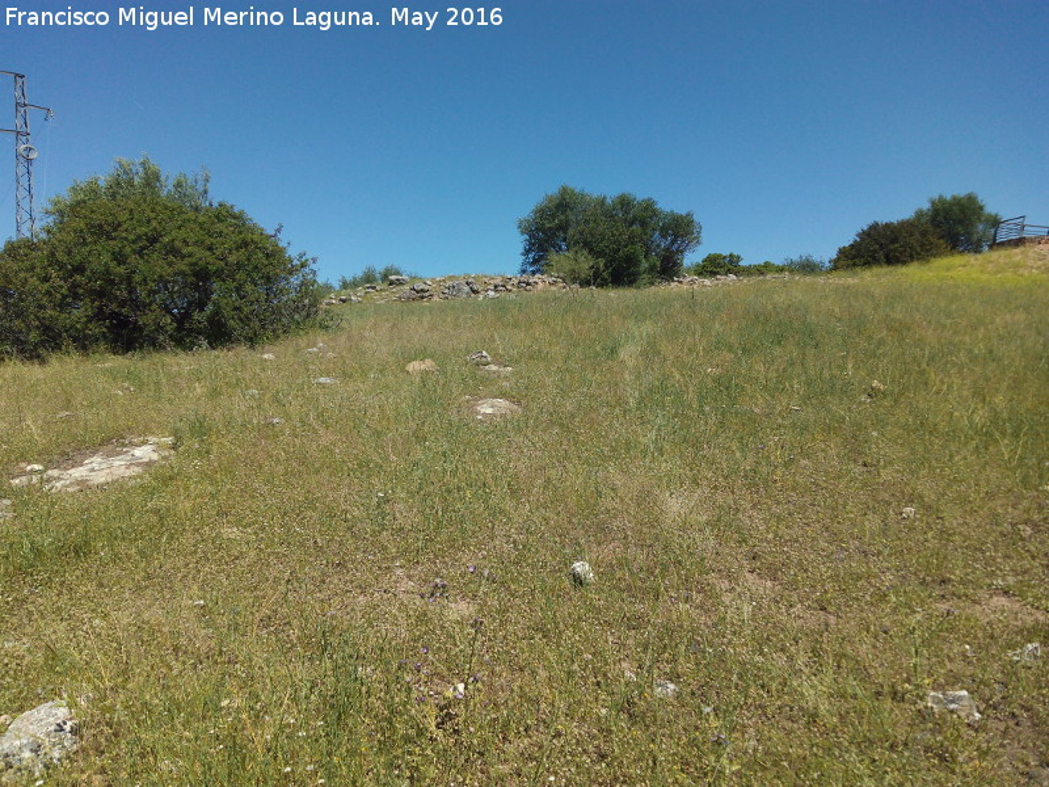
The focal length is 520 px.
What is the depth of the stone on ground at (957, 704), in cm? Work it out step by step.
Edge pixels: (926, 698), (980, 714)
Actual size ≈ 26.1 cm
Size in pixels = √((980 − 926)² + (714 − 698)²) = 56 px
Distance from the camera = focal length × actual size / size in pixels = 520 × 26.1 / 56 = 242.4 cm
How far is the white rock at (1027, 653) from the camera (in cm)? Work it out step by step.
Edge pixels: (1008, 656), (1041, 650)
Actual size ≈ 17.1 cm
Size in pixels = √((1041 − 1008)² + (656 − 650)²) = 34 px
Distance from the camera = focal length × actual size / size in pixels = 520 × 17.1 / 34 = 261.5 cm
